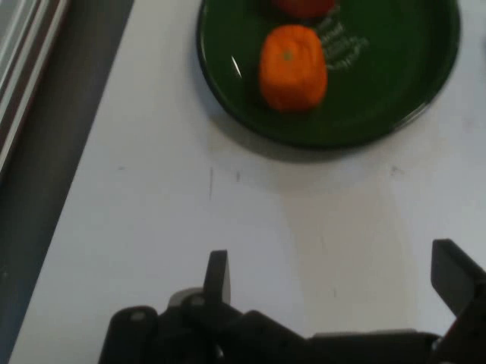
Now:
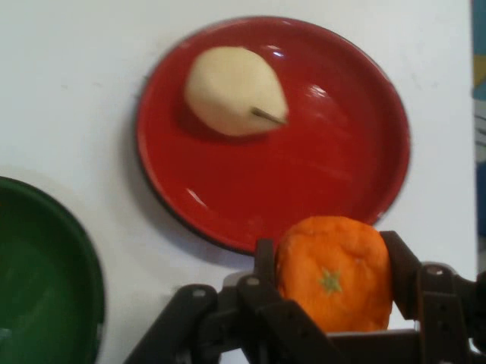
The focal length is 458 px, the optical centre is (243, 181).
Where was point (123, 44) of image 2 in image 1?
out of view
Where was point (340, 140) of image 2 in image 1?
out of view
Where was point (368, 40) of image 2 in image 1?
out of view
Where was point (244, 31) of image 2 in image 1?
out of view
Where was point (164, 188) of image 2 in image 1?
out of view
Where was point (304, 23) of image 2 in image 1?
out of view
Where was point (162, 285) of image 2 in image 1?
out of view
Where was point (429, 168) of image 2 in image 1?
out of view
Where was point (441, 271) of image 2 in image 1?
on the gripper
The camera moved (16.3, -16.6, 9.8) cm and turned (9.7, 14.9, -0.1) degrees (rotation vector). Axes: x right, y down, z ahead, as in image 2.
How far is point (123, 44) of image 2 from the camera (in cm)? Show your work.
In image 1: out of view, so can't triangulate
Depth by eye ≈ 45.2 cm
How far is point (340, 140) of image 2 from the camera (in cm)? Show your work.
In image 1: out of view, so can't triangulate
Depth by eye ≈ 43.8 cm
